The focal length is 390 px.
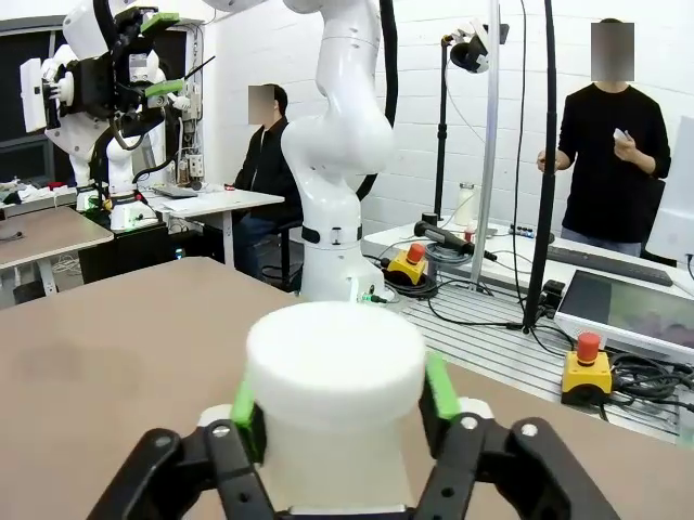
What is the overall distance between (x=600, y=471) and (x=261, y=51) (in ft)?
13.936

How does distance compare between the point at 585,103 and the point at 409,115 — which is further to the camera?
the point at 409,115

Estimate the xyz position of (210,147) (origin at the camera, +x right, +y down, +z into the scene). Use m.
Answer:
(-1.628, -1.449, 4.446)

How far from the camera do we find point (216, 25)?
3948 mm

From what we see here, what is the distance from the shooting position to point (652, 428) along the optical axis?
417 mm

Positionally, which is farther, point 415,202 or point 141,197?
point 415,202

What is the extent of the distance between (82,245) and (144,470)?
151.3 centimetres

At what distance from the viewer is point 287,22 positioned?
327.3 centimetres

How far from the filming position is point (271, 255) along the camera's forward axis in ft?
11.375

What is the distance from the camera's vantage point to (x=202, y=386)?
34.7cm

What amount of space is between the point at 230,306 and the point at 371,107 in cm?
39.3

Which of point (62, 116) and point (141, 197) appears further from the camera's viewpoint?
point (141, 197)

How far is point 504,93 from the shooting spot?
227.8cm

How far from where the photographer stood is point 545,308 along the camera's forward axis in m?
0.755

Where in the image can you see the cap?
(334, 363)

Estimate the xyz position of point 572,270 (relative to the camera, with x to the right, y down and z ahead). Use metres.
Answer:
(0.631, 0.009, 0.966)

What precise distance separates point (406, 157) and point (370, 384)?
9.630 feet

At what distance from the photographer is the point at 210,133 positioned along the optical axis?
4372 millimetres
